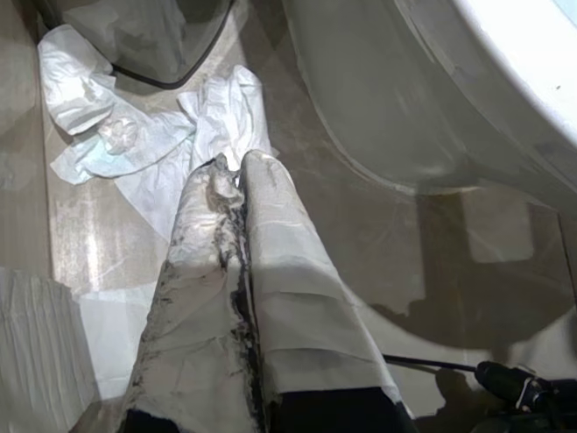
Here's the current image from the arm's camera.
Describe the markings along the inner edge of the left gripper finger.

dark, blackish smudges

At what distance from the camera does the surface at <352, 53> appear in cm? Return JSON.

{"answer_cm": 62.4}

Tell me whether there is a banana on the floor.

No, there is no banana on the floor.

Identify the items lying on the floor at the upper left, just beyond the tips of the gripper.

They are crumpled white cloths or tissues.

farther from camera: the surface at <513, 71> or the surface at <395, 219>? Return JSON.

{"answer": "surface at <395, 219>"}

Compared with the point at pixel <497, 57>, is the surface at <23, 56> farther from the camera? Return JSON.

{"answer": true}

